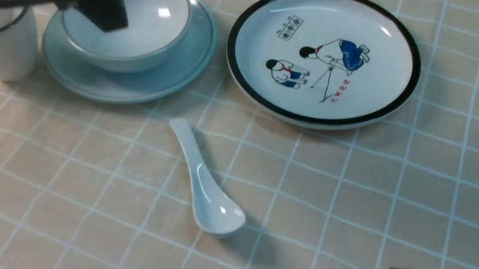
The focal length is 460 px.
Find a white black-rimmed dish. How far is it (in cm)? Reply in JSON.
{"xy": [324, 57], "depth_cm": 49.1}
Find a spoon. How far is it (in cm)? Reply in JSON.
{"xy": [218, 214], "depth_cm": 40.1}
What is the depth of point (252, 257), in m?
0.38
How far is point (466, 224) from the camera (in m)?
0.40
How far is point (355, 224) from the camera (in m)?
0.40
